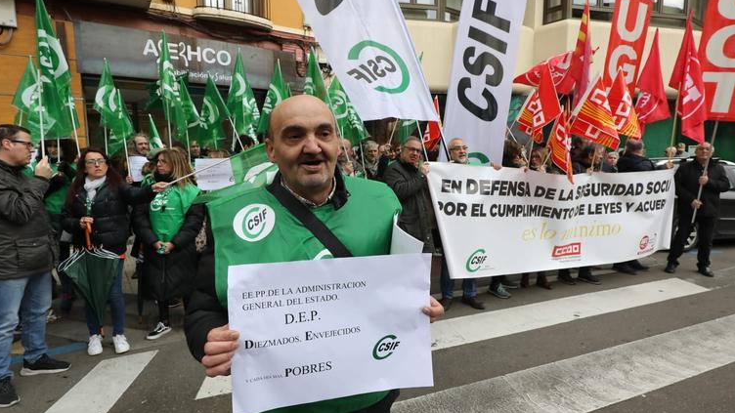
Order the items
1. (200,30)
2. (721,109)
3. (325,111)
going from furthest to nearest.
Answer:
(200,30) > (721,109) > (325,111)

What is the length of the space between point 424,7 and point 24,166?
13.3m

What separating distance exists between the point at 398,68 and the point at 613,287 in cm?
451

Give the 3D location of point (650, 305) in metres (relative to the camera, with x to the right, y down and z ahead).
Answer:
(3.40, 1.19, 5.49)

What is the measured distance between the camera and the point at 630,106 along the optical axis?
5851 millimetres

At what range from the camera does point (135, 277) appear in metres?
6.07

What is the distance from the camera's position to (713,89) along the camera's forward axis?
255 inches

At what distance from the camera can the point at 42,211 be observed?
11.8 feet

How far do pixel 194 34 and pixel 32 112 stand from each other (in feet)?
21.2

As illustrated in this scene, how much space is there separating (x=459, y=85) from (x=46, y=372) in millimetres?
4743

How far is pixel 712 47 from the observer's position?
6.40 m

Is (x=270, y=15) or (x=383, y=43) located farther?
(x=270, y=15)

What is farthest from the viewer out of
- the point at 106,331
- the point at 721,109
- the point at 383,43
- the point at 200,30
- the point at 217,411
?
the point at 200,30

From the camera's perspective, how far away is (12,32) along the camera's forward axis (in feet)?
31.4

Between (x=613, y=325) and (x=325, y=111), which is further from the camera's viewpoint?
(x=613, y=325)

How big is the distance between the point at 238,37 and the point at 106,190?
30.2 ft

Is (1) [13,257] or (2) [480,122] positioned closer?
(1) [13,257]

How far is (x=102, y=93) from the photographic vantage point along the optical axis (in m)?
6.94

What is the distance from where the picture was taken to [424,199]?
4952 millimetres

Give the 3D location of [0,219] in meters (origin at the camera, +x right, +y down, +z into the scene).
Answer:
(-2.76, 0.10, 3.36)

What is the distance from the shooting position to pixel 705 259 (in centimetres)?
679

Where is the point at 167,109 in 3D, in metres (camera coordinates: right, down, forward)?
(-3.19, -1.55, 7.16)

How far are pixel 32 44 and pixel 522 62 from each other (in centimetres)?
1348
